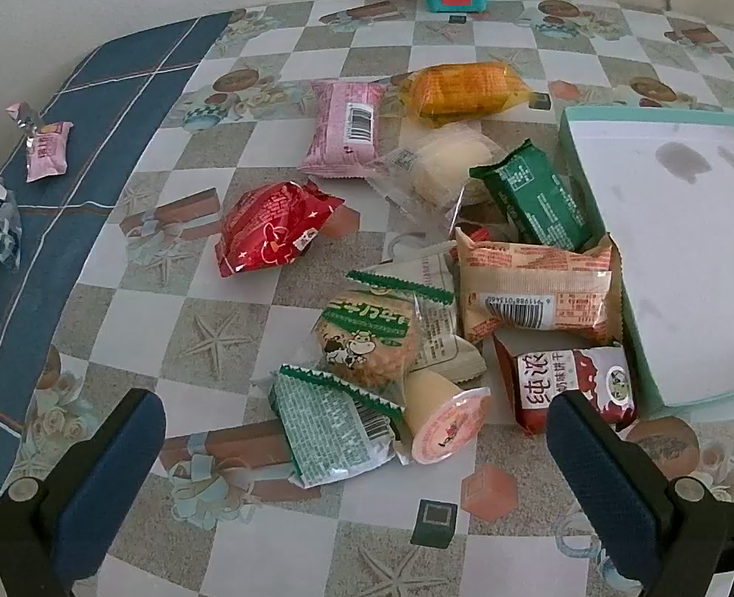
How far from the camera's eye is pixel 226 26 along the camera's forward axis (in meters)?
0.49

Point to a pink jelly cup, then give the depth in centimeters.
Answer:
(447, 417), 20.2 centimeters

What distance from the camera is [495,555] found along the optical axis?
0.19m

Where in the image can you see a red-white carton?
(572, 384)

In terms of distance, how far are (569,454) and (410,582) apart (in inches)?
5.75

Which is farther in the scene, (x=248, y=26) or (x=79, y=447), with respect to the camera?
(x=248, y=26)

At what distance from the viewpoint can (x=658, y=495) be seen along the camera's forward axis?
6.5cm

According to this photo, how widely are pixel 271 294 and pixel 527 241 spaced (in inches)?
6.49

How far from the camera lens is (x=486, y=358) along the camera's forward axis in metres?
0.25

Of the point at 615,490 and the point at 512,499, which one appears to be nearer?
the point at 615,490

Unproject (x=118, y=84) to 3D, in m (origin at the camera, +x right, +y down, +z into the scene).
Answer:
(-0.323, -0.273, 0.475)

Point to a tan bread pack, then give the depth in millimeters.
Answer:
(539, 292), 219 millimeters

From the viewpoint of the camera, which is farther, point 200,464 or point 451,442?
point 200,464

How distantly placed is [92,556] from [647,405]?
243 millimetres

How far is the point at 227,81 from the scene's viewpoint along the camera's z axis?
42.3cm

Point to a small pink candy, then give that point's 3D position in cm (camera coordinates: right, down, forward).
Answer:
[46,145], at (-34.7, -15.9, 37.8)

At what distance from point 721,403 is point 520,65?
0.34 metres

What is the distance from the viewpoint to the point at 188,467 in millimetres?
237

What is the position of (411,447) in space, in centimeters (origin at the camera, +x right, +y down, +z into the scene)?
(2.1, 7.0, 20.2)

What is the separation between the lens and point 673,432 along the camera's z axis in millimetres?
208

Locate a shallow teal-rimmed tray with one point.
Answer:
(693, 394)

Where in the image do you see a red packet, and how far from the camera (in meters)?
[274, 226], 0.275 meters

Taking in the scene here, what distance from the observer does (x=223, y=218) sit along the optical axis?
0.33m
